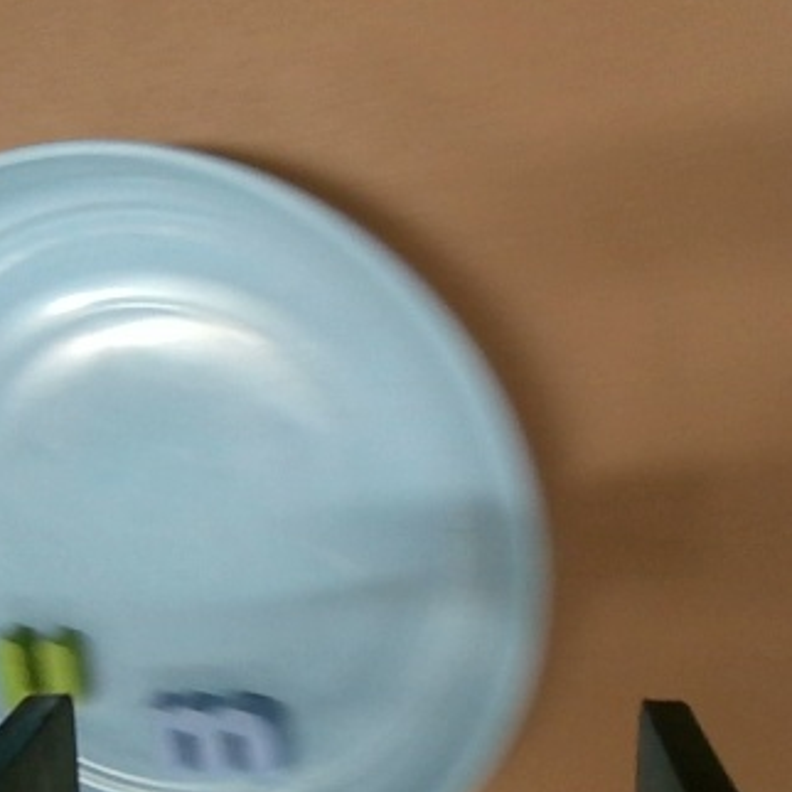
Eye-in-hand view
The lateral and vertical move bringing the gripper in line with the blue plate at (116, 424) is 6.7 centimeters left and 4.7 centimeters up.
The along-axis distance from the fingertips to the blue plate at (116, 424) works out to 8.6 centimeters.
